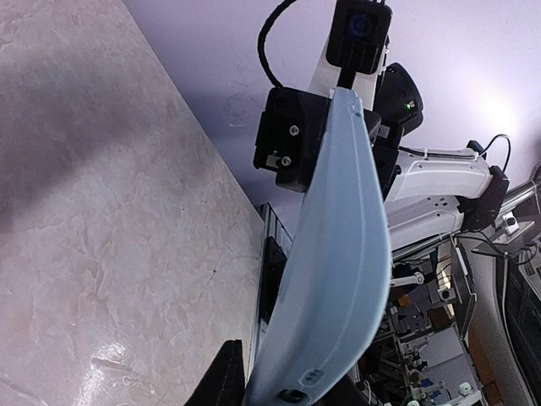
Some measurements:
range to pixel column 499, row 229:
67.4 centimetres.
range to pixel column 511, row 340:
342.4 centimetres.
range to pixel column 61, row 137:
21.4 centimetres.
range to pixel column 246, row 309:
39.6 centimetres.
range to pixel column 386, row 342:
309.7 centimetres.
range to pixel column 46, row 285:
15.6 centimetres.
